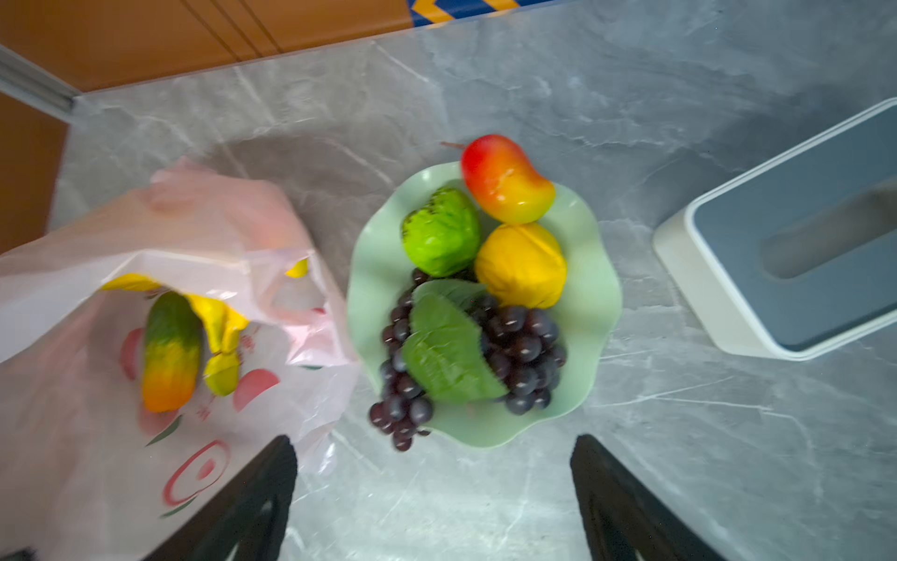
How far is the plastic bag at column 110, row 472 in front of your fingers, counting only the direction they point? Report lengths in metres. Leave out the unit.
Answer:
0.143
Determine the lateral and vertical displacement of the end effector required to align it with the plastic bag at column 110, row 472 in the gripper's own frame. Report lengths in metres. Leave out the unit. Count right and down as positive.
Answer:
(-0.333, 0.229)
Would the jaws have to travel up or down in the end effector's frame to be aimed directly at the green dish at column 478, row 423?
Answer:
down
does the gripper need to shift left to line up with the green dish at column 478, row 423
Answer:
No.
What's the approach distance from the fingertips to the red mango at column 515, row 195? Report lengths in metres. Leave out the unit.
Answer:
0.173
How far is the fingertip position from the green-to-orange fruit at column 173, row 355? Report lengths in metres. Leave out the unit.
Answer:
0.380
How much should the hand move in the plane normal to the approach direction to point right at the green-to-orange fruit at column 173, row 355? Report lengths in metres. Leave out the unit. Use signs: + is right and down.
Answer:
(-0.284, 0.142)
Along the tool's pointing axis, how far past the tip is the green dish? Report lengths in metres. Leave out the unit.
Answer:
0.113
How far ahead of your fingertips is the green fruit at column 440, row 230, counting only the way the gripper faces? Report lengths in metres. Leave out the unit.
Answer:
0.183
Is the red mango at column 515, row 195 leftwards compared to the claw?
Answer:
No.
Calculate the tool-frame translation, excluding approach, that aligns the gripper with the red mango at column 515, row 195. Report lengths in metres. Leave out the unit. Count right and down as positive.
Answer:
(0.061, -0.029)
